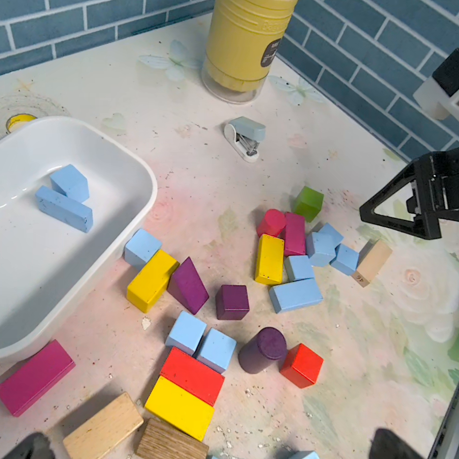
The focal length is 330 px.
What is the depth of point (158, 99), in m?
0.518
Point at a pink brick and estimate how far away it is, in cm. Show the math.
Position in the image: (49, 365)
Endpoints: (23, 365), (46, 392)
Size in pixels = √((46 − 23)² + (392 − 365)²) = 35 px
Physical size ≈ 3.0 cm
Depth = focal length × physical size / size in pixels = 330 × 3.0 / 35 = 28.3 cm
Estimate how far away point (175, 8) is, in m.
0.662
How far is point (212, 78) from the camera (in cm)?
52.2
